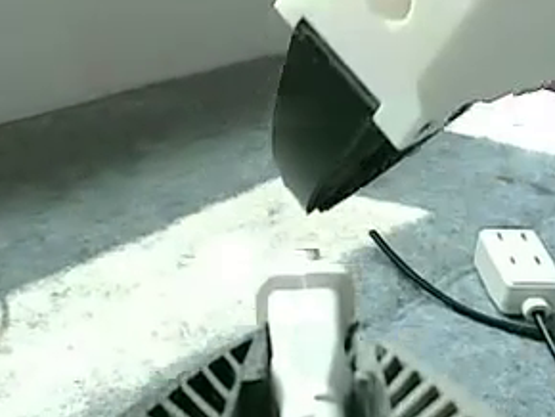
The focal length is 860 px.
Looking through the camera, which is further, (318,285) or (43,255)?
(43,255)

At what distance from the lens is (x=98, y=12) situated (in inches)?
22.95

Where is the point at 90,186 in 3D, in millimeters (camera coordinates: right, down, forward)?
(-102, -12, 482)

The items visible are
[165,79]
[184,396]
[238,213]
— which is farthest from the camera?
[165,79]

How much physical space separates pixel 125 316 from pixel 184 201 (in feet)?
0.358

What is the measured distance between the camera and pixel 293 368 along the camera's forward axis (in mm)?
119

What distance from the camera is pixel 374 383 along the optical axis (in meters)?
0.112

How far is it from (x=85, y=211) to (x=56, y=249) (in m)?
0.041

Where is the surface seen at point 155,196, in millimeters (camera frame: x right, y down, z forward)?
(-66, -7, 477)

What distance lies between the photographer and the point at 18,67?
1.808 feet

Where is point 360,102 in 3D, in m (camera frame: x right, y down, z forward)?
(0.017, -0.021, 0.174)

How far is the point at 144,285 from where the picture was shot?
39.8 centimetres

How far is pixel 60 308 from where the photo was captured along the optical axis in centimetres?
37.8

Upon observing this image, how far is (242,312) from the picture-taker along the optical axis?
1.249ft

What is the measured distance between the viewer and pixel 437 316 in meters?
0.386

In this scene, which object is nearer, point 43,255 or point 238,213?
point 43,255

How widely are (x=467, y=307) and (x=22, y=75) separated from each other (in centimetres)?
32.3

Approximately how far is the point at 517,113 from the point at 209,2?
244mm

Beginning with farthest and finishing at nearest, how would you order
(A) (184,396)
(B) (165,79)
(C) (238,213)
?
(B) (165,79) > (C) (238,213) > (A) (184,396)

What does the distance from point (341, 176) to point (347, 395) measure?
0.260 ft

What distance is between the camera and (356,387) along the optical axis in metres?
0.117

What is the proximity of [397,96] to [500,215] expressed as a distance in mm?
326

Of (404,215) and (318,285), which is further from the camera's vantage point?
(404,215)
